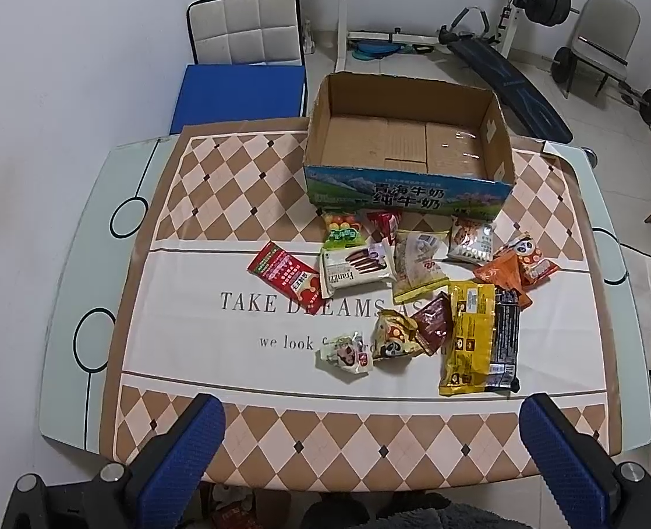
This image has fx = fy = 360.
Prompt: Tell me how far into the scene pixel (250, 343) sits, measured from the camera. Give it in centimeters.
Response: ~51.6 centimeters.

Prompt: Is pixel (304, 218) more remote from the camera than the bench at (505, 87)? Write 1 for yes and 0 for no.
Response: 0

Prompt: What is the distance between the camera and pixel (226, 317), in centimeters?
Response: ~53.7 centimeters.

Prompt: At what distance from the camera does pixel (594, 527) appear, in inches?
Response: ~1.9 inches.

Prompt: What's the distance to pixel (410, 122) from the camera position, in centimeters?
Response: ~68.6 centimeters.

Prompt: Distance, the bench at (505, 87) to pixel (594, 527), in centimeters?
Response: ~203.4 centimeters.

